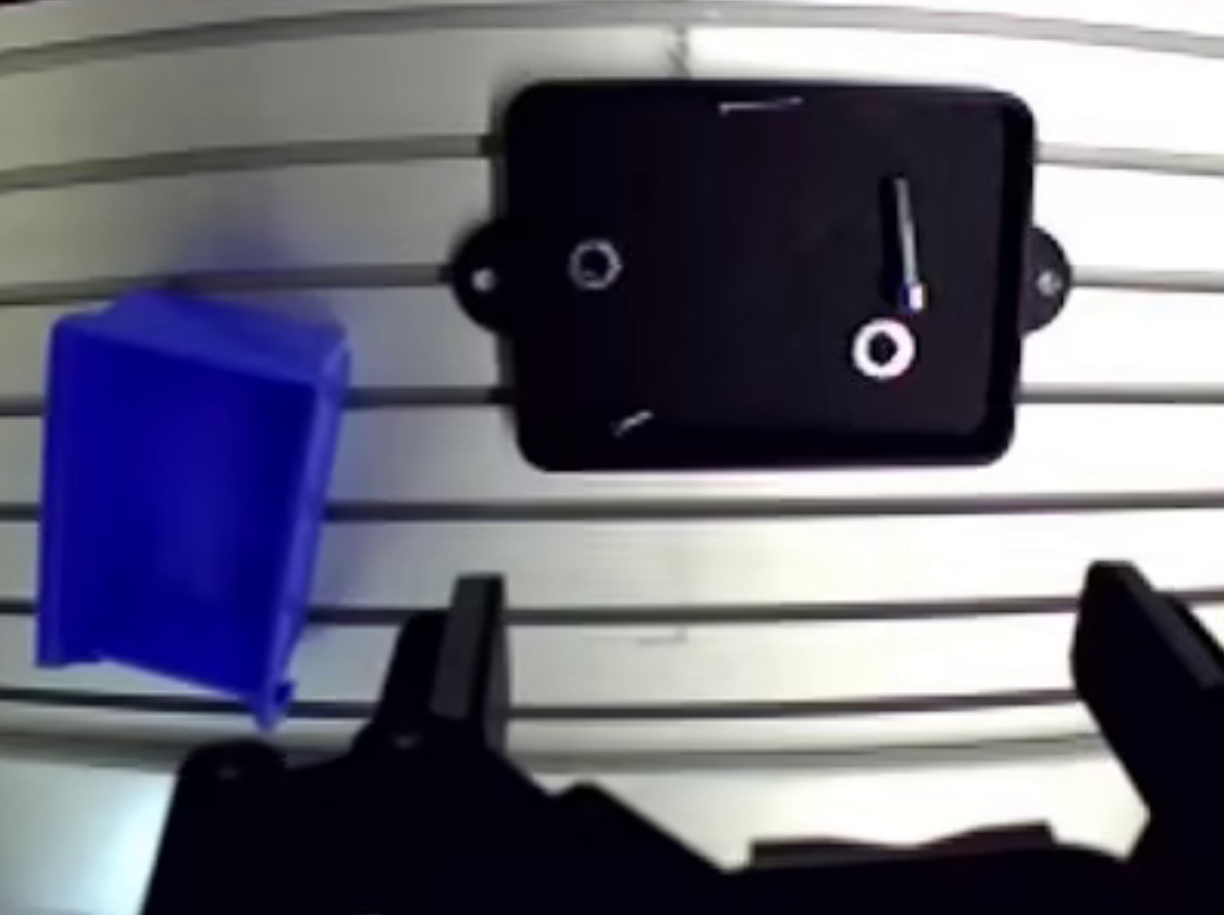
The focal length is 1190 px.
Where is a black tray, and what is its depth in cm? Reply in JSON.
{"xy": [741, 334], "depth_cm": 45.5}
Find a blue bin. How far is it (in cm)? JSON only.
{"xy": [183, 503], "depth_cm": 49.1}
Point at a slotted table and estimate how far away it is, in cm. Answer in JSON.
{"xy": [1200, 241], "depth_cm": 44.1}
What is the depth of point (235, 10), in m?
0.42
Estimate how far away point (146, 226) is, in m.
0.45
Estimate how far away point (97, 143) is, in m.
0.44
